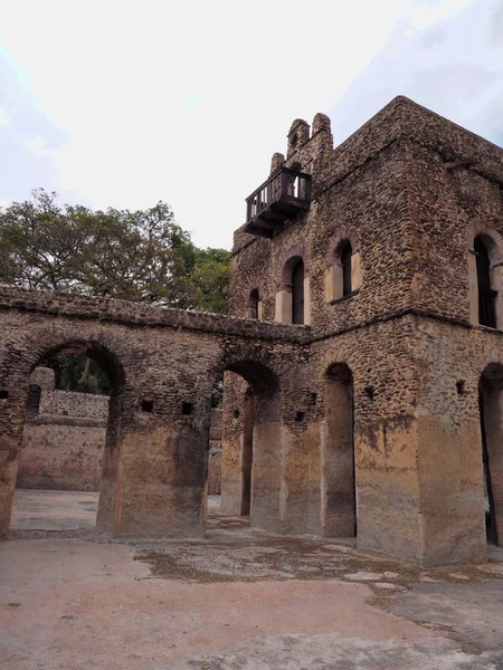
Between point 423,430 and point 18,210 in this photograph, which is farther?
point 18,210

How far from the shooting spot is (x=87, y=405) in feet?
79.2

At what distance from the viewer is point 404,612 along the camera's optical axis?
6.33 meters

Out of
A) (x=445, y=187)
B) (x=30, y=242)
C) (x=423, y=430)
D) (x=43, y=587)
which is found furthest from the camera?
(x=30, y=242)

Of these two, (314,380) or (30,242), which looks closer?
(314,380)

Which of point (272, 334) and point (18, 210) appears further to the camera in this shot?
point (18, 210)

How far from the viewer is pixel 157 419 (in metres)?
11.3

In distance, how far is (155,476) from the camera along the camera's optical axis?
11.1 meters

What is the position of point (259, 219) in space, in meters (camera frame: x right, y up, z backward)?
(0.25, 3.48, -15.48)

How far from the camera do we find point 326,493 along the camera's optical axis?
12234 mm

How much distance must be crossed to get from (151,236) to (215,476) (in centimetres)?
1270

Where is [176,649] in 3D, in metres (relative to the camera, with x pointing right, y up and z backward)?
(-0.70, -2.92, -4.78)

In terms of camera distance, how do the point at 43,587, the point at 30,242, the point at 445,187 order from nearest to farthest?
1. the point at 43,587
2. the point at 445,187
3. the point at 30,242

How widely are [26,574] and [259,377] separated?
760cm

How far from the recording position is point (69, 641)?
4844mm

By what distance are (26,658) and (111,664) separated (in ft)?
2.45

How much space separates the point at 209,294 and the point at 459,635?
915 inches

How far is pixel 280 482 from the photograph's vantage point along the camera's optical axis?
1271 cm

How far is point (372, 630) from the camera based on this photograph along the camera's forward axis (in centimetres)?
556

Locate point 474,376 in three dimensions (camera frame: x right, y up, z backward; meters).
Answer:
(4.78, -0.90, -11.05)

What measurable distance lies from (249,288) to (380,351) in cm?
704

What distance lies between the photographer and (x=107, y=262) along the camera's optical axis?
82.4 ft

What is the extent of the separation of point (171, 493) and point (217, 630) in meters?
5.96
